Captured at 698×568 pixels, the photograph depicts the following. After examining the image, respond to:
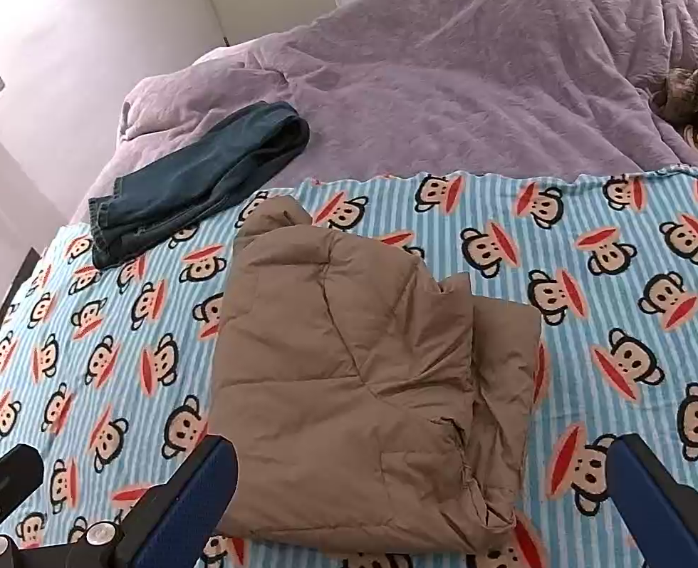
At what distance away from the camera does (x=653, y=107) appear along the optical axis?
0.622m

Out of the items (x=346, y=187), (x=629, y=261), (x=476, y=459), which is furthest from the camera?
(x=346, y=187)

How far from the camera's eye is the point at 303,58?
0.855 meters

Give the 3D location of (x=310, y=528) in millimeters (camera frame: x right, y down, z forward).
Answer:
(-36, 189, 304)

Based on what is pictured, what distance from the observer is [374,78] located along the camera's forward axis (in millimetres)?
810

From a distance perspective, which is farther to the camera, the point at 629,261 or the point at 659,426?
the point at 629,261

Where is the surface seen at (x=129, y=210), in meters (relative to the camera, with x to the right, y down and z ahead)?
(-0.360, -0.121, 0.641)

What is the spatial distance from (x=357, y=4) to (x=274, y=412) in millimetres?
906

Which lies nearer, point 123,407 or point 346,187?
point 123,407

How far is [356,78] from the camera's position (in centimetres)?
81.4

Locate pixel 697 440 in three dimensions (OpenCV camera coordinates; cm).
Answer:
(33.4, 15.0, 30.4)

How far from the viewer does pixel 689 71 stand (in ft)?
1.793

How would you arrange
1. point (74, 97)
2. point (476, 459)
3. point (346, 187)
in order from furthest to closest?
point (74, 97) > point (346, 187) > point (476, 459)

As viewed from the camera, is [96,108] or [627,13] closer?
[627,13]

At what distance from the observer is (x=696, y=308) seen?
1.268ft

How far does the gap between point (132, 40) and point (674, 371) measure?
95.60 inches

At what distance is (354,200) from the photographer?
2.050ft

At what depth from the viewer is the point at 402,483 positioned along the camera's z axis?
31.4 centimetres

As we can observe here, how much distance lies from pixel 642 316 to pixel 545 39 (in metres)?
0.551

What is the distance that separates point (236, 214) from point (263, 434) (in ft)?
1.228

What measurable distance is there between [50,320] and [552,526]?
2.507ft

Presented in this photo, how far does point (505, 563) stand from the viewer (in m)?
0.303

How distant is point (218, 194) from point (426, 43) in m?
0.553
